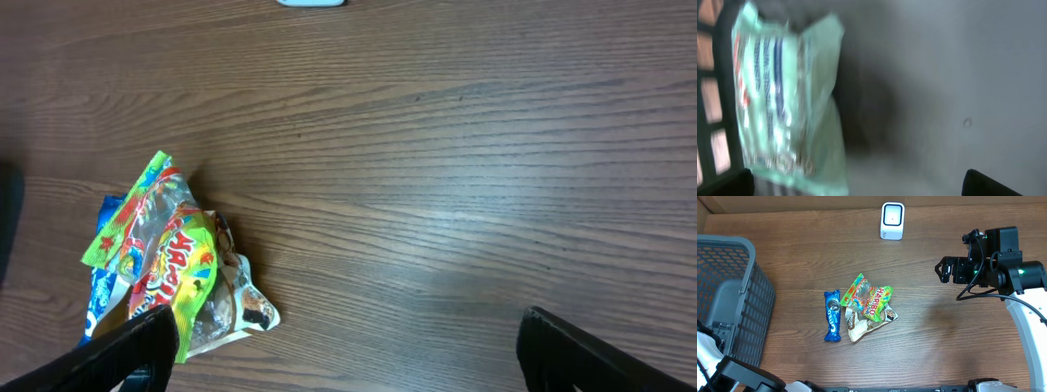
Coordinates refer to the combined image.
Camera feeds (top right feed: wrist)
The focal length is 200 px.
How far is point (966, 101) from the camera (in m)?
0.152
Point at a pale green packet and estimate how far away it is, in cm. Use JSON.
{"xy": [787, 104], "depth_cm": 11.7}
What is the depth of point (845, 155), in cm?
16.0
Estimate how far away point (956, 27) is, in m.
0.146
